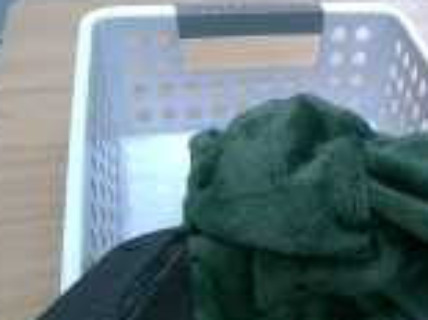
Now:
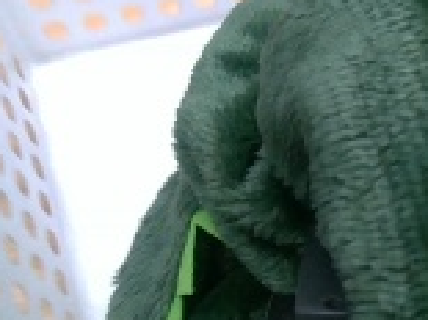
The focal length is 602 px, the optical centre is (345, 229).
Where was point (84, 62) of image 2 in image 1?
[156, 139]
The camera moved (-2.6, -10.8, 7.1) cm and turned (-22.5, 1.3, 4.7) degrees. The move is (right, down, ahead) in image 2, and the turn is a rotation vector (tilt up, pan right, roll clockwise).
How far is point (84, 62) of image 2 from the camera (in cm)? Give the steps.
Match in image 1: (156, 139)
Lens distortion: small
Corrected for the turn = (156, 139) rotated by (22.5, -1.3, -4.7) degrees = (93, -114)
Disparity in y = -114 - 62 = -176 px
Pixels from centre = -114 - 229 = -343 px
Depth = (focal length * move down - pixels from centre * move ahead) / disparity = (602 * (-10.8) - (-343) * 7.1) / (-176) = (-6501.6 - (-2435.3)) / (-176) = -4066.3 / (-176) = 23.1 cm
